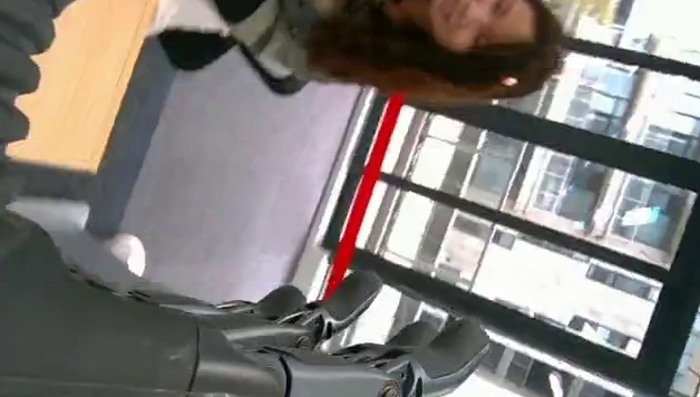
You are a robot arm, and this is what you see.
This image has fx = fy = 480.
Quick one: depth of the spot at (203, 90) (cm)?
Roughly 207.5 centimetres.
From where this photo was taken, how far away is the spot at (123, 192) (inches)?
That's 71.0 inches.
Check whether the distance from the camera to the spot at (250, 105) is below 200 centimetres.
No
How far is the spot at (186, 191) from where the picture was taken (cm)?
The spot at (186, 191) sits about 217.4 centimetres away.
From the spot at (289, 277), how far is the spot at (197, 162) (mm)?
Roughly 1667 millimetres in a straight line.
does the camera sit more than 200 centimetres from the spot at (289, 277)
Yes
